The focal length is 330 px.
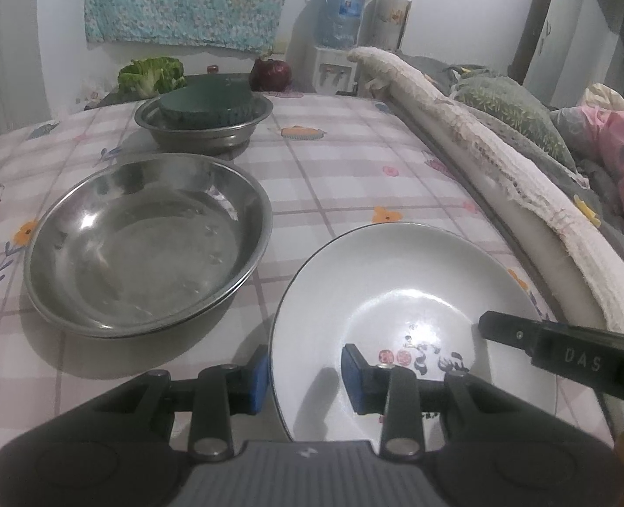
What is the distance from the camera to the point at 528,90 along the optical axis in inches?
75.86

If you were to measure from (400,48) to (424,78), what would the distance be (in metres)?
1.562

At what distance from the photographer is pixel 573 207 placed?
13.53 inches

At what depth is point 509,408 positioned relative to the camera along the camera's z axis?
66mm

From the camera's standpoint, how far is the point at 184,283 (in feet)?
0.721

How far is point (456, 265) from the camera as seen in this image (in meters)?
0.209

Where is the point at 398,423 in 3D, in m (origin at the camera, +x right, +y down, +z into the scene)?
(0.021, 0.039, 0.067)

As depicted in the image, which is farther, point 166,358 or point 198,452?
point 166,358

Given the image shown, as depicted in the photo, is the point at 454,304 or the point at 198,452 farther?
the point at 454,304

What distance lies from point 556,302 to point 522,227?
0.338 ft

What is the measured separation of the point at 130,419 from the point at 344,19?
2.045m

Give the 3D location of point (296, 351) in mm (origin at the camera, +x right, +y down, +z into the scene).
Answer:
(-7, 48, 155)

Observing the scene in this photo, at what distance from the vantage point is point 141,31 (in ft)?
4.710

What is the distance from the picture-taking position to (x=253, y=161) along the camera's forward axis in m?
0.356

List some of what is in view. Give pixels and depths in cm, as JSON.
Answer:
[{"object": "cream towel", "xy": [500, 182], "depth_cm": 38.0}, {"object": "white plate", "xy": [400, 283], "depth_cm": 20.6}, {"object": "dark green bowl", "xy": [206, 102], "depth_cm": 34.1}, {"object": "wide steel basin", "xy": [146, 248], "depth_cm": 23.6}, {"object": "smaller steel bowl", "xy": [203, 123], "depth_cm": 31.2}]

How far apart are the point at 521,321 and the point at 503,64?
285.3cm

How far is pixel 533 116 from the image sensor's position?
481 mm

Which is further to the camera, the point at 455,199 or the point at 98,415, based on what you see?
the point at 455,199
